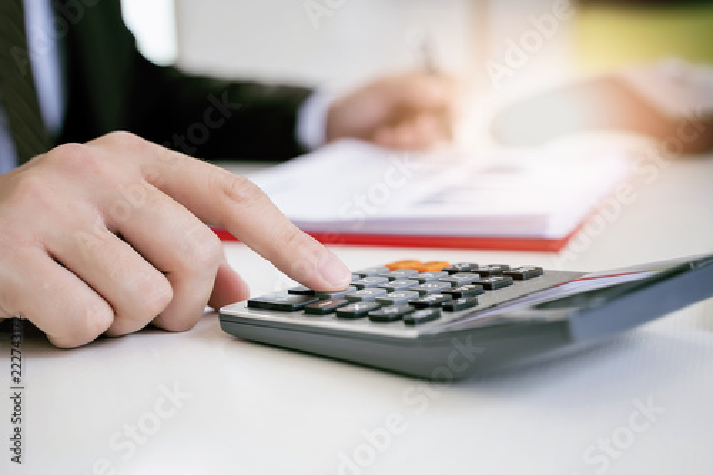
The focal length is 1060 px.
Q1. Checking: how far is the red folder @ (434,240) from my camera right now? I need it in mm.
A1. Approx. 677 mm

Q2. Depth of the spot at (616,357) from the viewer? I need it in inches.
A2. Approx. 18.0 in

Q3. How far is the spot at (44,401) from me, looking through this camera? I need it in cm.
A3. Approx. 45.1 cm

